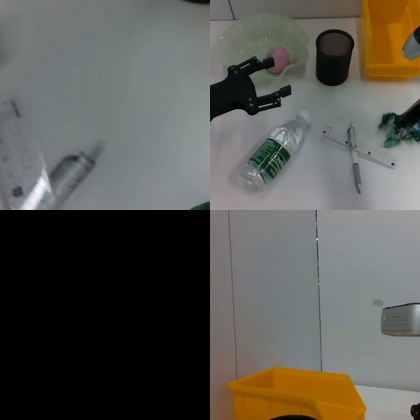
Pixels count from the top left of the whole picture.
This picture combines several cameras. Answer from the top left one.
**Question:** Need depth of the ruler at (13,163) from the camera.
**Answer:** Maybe 22.9 cm.

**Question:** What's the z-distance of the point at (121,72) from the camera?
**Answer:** The depth is 23.3 cm.

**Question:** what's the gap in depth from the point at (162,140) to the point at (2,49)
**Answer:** Around 3.6 cm, I think.

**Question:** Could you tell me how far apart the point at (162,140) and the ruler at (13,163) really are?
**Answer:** My estimate is 8.9 cm.

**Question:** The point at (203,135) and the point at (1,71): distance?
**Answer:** Estimated: 13.4 cm.

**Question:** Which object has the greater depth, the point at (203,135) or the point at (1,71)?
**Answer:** The farther one is the point at (1,71).

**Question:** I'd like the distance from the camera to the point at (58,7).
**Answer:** 25.4 cm or so.

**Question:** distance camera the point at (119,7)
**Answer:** Estimated at 24.6 cm.

